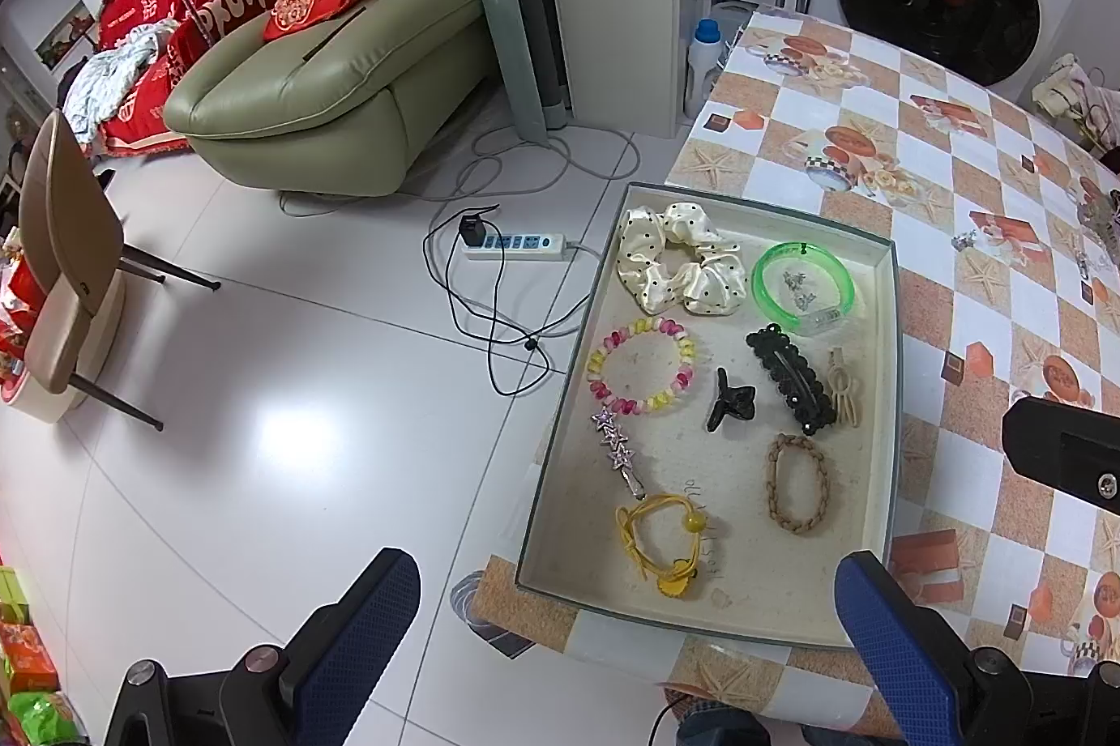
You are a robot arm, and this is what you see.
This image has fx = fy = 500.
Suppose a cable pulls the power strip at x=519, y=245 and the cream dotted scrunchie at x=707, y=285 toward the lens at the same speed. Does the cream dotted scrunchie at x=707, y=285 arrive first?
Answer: yes
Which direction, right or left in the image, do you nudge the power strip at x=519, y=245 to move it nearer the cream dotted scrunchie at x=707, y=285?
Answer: right
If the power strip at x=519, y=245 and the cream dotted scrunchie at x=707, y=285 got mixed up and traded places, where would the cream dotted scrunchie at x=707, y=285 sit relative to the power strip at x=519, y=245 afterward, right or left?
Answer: left
